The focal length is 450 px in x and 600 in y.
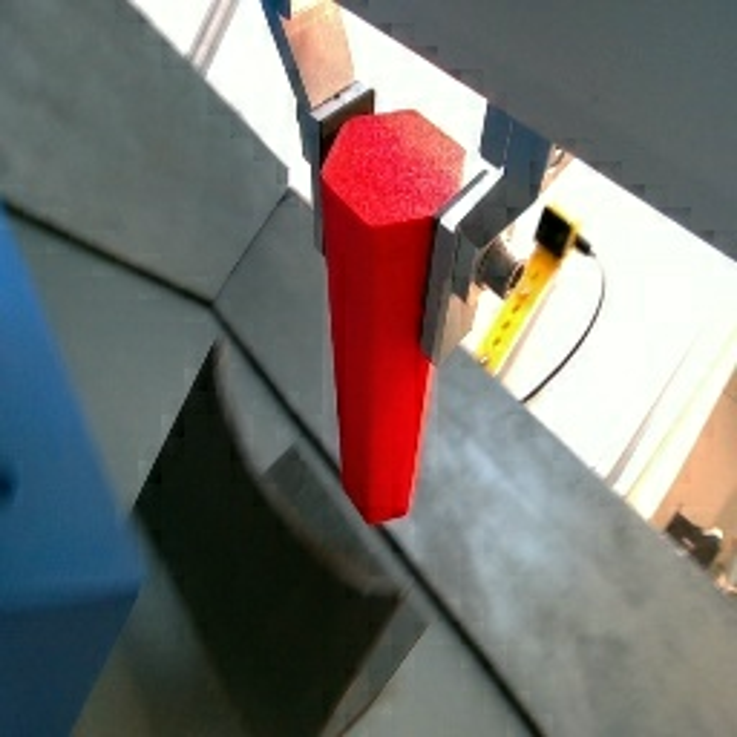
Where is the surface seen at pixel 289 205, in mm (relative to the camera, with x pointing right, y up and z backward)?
(-101, 178, -644)

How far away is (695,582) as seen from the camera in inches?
15.48

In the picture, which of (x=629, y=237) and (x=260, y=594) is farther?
(x=629, y=237)

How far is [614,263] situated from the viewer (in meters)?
0.558

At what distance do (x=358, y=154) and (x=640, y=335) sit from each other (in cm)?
52.7

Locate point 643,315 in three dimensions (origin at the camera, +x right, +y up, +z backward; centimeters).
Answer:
(33.9, 5.1, -53.4)

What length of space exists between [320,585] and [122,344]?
235mm

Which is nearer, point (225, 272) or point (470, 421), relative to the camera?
point (470, 421)

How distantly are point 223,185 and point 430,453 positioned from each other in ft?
1.138

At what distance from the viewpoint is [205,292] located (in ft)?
1.696

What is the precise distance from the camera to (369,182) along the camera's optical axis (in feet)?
0.391

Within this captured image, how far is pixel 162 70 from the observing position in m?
0.478

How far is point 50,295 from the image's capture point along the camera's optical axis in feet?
0.992

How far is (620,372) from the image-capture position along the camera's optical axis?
21.11 inches

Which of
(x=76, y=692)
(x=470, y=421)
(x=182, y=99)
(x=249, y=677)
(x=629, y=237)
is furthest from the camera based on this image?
(x=629, y=237)

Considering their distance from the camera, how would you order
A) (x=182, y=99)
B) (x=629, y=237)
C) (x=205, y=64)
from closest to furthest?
(x=182, y=99) < (x=629, y=237) < (x=205, y=64)

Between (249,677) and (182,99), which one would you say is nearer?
(249,677)

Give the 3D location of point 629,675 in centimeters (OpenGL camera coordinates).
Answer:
(20.9, -17.7, -34.7)

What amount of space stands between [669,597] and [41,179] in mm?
587

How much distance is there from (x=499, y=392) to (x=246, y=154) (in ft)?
1.289

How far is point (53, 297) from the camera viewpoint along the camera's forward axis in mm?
303

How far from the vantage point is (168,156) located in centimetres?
47.7

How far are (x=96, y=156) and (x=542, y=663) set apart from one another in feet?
1.630
